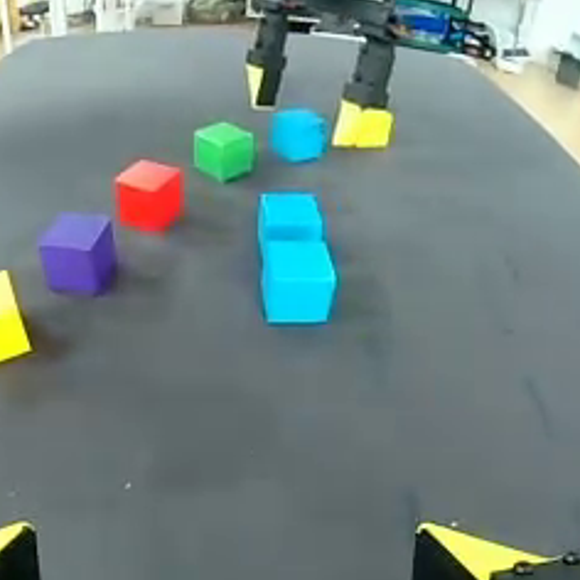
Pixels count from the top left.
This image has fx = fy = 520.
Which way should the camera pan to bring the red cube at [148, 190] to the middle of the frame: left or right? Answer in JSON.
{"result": "left"}

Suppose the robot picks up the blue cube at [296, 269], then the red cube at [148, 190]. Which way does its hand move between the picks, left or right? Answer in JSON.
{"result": "left"}

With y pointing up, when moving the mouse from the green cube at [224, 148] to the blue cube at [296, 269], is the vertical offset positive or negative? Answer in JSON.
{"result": "negative"}

